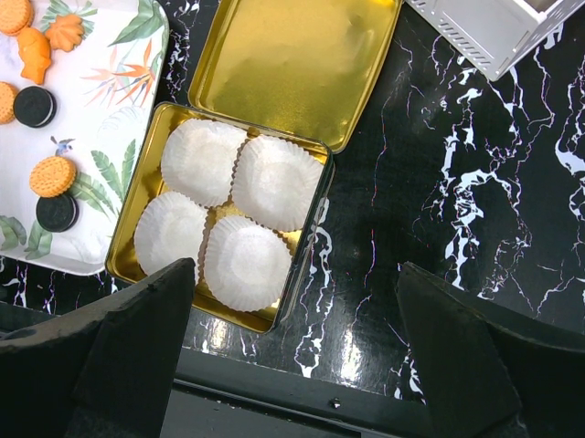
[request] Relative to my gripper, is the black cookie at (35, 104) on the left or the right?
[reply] Easy: left.
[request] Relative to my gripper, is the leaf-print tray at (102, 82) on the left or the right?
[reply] Easy: left.
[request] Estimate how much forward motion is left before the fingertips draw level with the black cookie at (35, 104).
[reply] 27.5 cm.
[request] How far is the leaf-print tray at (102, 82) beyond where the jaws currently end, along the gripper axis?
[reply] Close to 29.3 cm.
